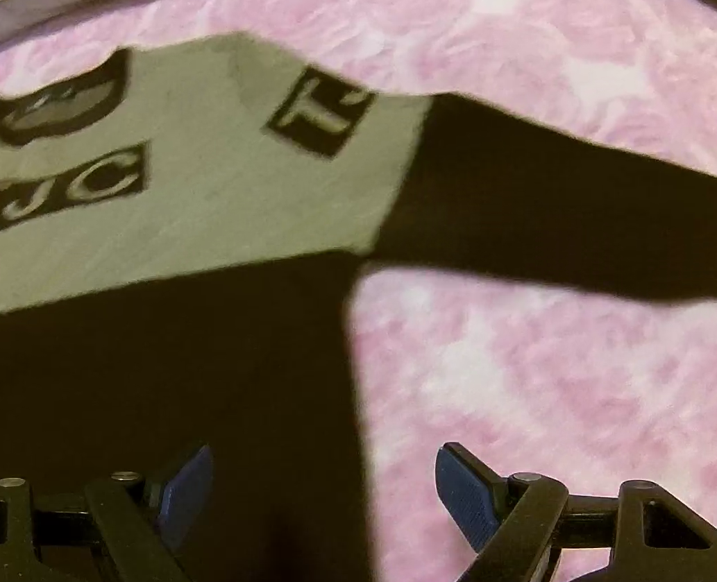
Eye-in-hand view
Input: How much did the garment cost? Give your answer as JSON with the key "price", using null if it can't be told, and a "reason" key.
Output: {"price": null, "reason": "The photo doesn't show what the garment cost."}
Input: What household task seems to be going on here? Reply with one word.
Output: Folding
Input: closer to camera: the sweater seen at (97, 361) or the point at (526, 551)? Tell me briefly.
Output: Going with the point at (526, 551).
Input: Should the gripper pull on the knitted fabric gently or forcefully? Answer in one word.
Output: Gently
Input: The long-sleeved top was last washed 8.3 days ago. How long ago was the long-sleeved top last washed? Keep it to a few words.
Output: 8.3 days ago
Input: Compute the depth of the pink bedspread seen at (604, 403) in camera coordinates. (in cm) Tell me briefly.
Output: The depth is 23.0cm.
